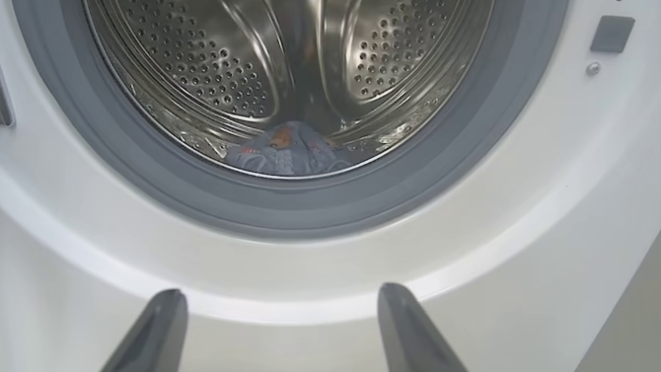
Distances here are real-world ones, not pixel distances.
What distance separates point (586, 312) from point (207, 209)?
1.106 ft

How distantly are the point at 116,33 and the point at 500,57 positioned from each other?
27.9cm

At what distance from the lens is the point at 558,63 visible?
329 millimetres

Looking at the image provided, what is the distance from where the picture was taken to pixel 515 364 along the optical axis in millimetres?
466

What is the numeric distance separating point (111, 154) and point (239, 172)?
4.41 inches

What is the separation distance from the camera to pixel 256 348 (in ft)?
1.384

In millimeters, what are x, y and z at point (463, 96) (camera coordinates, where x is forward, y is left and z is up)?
(363, -95, 64)

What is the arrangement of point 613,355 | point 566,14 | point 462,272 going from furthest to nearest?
1. point 613,355
2. point 462,272
3. point 566,14

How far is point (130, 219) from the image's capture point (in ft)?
1.189

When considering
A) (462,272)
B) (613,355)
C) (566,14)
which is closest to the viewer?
(566,14)

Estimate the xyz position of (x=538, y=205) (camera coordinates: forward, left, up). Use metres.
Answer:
(0.377, -0.155, -0.016)

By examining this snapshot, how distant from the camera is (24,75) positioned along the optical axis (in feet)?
0.974

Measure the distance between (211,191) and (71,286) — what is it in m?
0.138

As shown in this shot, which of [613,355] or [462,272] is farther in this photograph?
[613,355]

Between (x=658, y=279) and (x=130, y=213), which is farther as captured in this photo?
(x=658, y=279)

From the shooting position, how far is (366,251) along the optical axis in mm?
398

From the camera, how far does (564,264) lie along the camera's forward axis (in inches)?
15.73

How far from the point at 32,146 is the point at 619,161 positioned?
40.8cm

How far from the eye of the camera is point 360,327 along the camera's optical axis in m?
0.417

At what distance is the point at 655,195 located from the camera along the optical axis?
14.57 inches

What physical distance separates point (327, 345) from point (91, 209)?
0.753ft

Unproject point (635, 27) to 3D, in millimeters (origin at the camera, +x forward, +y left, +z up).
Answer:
(319, -190, 99)

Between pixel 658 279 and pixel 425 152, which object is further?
pixel 658 279
